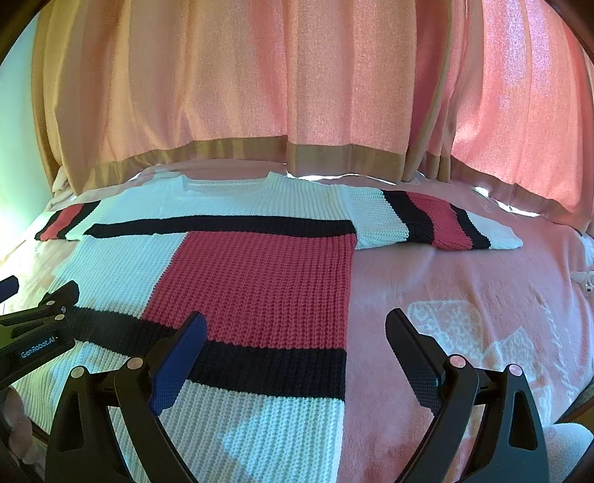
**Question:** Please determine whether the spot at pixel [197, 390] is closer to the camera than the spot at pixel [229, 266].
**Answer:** yep

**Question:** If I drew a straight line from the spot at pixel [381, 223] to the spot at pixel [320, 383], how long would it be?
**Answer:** 24.3cm

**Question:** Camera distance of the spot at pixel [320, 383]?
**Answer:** 15.7cm

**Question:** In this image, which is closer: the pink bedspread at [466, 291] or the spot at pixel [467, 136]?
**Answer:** the pink bedspread at [466, 291]

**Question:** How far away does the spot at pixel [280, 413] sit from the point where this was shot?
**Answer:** 13.8cm

